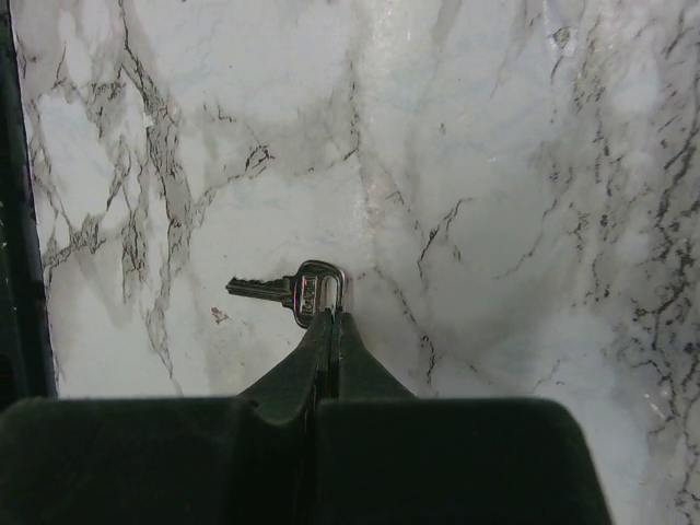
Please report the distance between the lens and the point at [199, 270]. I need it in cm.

about 18 cm

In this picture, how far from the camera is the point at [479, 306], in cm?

about 14 cm

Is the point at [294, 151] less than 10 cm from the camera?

no

